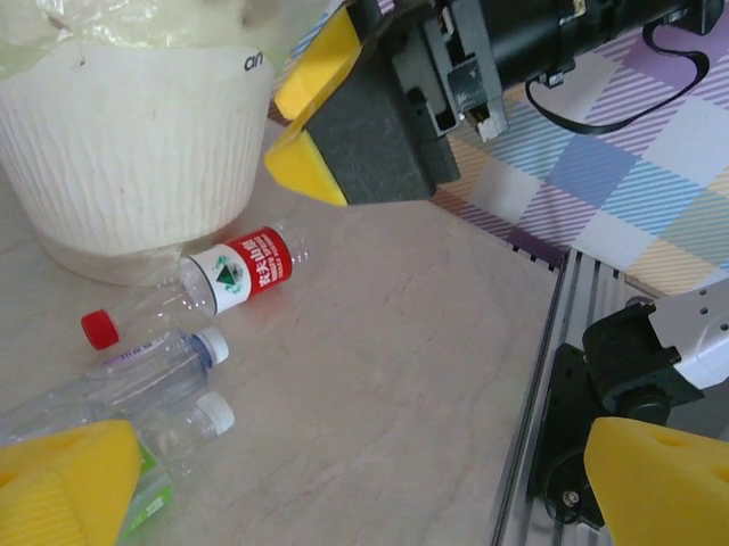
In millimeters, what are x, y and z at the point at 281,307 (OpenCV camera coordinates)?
(-81, 35, 477)

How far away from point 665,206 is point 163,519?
684 mm

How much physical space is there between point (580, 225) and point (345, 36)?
559 mm

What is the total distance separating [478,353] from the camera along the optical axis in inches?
19.85

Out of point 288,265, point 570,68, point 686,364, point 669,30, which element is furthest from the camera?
point 669,30

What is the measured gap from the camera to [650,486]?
2.92 inches

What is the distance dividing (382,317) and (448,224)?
8.73 inches

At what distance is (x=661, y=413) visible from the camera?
35.4 cm

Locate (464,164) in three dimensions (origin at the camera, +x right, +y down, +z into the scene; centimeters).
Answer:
(16.7, -17.3, 70.1)

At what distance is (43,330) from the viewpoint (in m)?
0.39

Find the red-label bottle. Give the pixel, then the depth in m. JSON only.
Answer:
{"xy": [234, 273], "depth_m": 0.420}

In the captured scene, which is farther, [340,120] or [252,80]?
[252,80]

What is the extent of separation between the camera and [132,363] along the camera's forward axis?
34.3cm

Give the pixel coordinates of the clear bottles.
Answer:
[171,364]

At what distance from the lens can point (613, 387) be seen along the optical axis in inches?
14.30

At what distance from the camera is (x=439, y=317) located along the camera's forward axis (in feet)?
1.72

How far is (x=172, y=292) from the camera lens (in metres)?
0.46

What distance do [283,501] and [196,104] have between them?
31.0 cm

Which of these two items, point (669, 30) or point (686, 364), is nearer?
point (686, 364)
